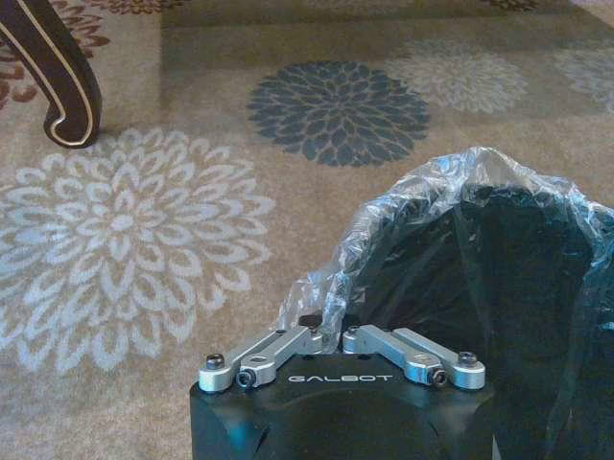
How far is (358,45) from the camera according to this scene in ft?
3.126

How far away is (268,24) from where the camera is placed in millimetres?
995

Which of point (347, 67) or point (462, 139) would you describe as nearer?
point (462, 139)

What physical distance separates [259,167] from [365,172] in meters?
0.185

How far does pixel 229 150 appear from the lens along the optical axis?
2.227 ft

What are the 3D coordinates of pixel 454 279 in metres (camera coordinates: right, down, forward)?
(0.088, 0.027, 0.229)

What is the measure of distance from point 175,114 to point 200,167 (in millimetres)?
164

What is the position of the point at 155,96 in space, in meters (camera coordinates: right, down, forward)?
(-0.312, -0.284, 0.766)

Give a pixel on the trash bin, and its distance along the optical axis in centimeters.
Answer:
(499,307), 23.3 centimeters

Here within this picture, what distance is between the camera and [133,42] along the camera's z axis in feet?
2.923

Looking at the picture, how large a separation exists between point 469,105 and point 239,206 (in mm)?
562

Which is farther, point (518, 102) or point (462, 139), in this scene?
point (518, 102)

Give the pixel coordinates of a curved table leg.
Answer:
(58, 78)

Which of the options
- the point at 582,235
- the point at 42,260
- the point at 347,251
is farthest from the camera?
the point at 42,260

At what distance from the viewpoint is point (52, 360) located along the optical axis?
0.436 metres

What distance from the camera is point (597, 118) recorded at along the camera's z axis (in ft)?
2.701

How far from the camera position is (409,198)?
0.684ft

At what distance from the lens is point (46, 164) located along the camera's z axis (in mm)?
628

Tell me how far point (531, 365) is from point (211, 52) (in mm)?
912
